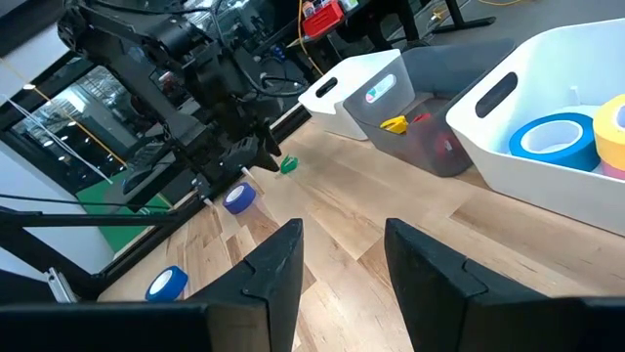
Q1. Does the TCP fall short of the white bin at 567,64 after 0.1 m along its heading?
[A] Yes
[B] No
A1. A

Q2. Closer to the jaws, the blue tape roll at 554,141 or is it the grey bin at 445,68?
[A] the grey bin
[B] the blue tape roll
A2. B

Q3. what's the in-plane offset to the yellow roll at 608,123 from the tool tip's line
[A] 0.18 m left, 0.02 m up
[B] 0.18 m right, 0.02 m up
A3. B

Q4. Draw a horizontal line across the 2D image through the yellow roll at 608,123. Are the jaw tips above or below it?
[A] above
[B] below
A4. B

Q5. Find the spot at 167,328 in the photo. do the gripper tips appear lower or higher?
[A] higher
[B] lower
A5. A

